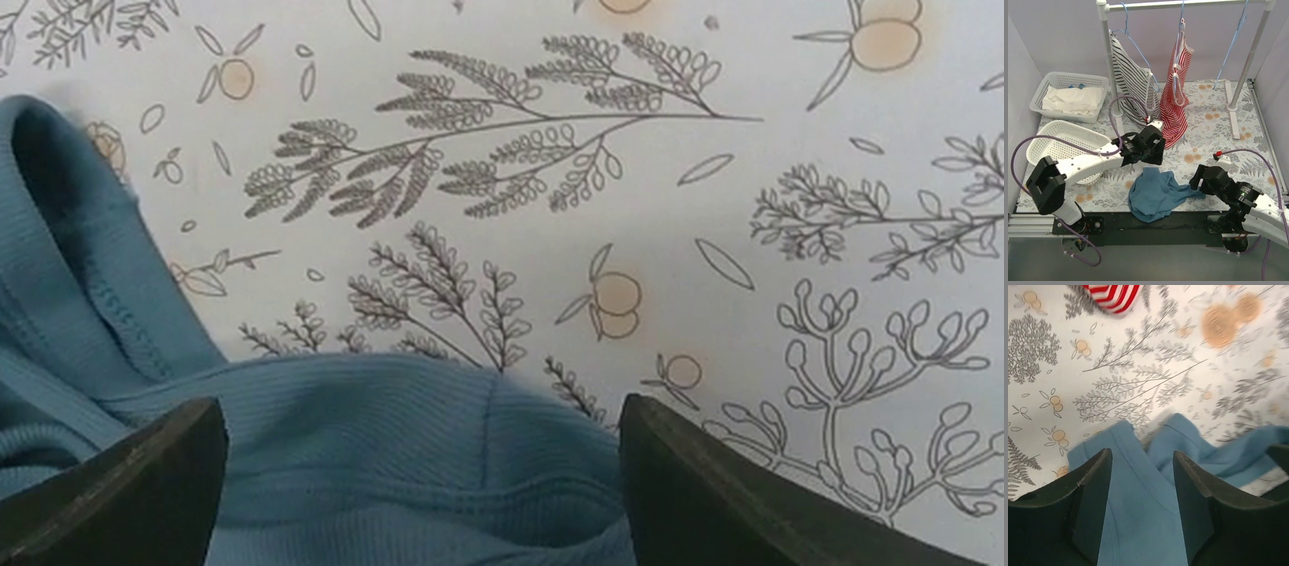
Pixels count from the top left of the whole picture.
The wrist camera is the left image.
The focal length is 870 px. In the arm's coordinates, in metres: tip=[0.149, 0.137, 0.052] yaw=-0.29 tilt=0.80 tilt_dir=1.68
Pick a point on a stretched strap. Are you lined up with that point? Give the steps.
Stretched strap: at (384, 497)
Going straight down, the gripper lands at: (473, 384)
Offset right in the image ≈ -0.017 m
Offset up in the image ≈ -0.024 m
Image right, in the arm's axes = (cos(yaw), sin(yaw)) = (cos(-0.29), sin(-0.29)) = (0.958, -0.286)
Image up, in the arm's axes = (-sin(yaw), cos(yaw)) = (0.286, 0.958)
Move = offset right × image right + offset up × image up = -0.017 × (0.958, -0.286) + (-0.024) × (0.286, 0.958) = (-0.023, -0.018) m
Target = tip + move = (0.149, 0.137) + (-0.023, -0.018) = (0.126, 0.119) m
Distance to move = √((-0.023)² + (-0.018)²) = 0.029 m
Lined up (within 0.02 m)? 0.029 ≥ 0.02, so no
